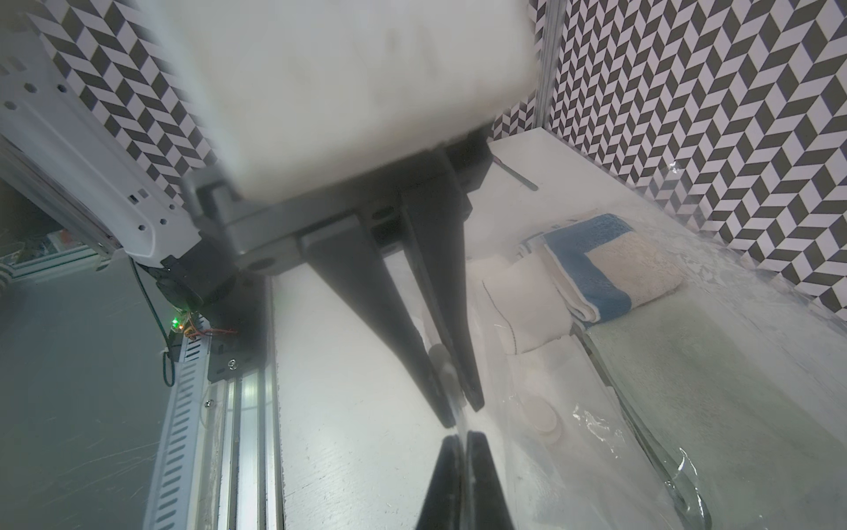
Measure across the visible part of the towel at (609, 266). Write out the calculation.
True span ≈ 17.4 cm
Endpoints: (578, 221), (636, 306)
Span in the image = √((636 - 578)² + (306 - 221)²) = 103 px
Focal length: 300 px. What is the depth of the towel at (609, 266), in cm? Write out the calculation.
Depth = focal length × true span / span in the image = 300 × 17.4 / 103 = 50.7 cm
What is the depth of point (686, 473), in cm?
29.3
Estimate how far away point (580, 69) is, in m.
0.64
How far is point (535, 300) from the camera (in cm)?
42.8
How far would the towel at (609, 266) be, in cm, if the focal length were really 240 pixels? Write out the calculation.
Depth = focal length × true span / span in the image = 240 × 17.4 / 103 = 40.5 cm
